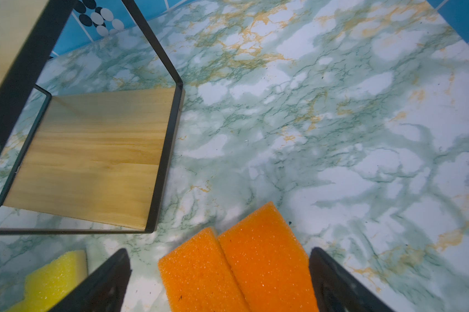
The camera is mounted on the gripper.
- Suppose the frame gets spun around a half turn. Would the yellow sponge at pixel (54, 280) then be to the left or right of the orange rectangular foam sponge at pixel (267, 258)?
- Right.
- To swap the orange rectangular foam sponge at pixel (267, 258) and the yellow sponge at pixel (54, 280), which way should someone at the camera slide the orange rectangular foam sponge at pixel (267, 258), left or right?
- Left.
